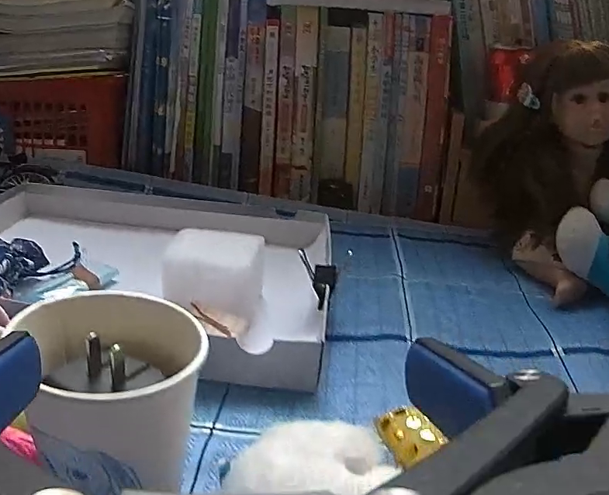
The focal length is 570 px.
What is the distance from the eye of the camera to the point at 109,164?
2.084 ft

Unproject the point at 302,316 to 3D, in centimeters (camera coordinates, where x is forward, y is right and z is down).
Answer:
(40.7, -0.1, 4.8)

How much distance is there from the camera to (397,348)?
14.90 inches

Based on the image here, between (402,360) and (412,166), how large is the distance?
1.118 ft

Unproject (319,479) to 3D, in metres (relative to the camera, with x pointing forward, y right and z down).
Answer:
(0.208, 0.007, 0.088)

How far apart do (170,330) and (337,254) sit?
0.321m

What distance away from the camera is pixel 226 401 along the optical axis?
31.4cm

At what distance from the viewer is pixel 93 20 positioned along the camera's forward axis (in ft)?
1.864

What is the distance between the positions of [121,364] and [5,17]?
547mm

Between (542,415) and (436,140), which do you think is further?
(436,140)

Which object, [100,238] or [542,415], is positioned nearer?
[542,415]

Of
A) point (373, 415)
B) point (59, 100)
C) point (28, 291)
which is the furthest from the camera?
point (59, 100)

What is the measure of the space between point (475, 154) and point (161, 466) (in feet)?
1.563

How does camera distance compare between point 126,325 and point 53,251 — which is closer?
point 126,325

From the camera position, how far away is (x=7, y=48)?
581 millimetres

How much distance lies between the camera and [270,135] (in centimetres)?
66.0

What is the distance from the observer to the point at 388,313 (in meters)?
0.425

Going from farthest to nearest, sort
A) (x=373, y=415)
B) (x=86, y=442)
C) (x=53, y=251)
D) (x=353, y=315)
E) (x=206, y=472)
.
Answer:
(x=53, y=251) > (x=353, y=315) > (x=373, y=415) > (x=206, y=472) > (x=86, y=442)

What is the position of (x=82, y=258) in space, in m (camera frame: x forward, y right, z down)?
(0.433, -0.174, 0.011)

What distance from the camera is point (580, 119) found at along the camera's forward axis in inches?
19.57

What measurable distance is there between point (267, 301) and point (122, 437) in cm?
24.8

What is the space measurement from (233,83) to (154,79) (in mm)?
90

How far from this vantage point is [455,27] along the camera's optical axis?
0.602m
